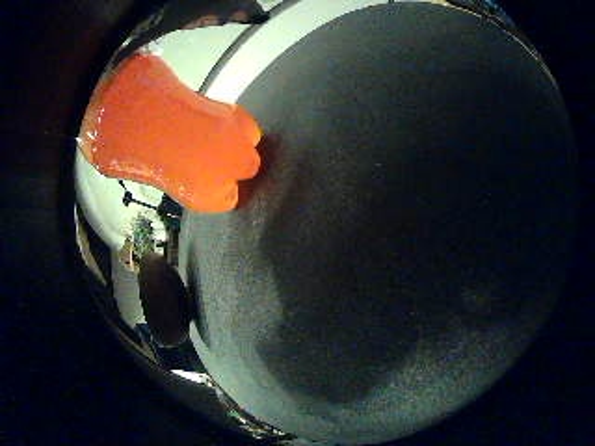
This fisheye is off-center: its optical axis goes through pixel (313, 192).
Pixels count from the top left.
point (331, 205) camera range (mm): 49
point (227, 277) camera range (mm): 72
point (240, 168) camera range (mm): 71
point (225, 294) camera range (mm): 68
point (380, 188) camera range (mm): 41
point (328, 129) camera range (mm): 64
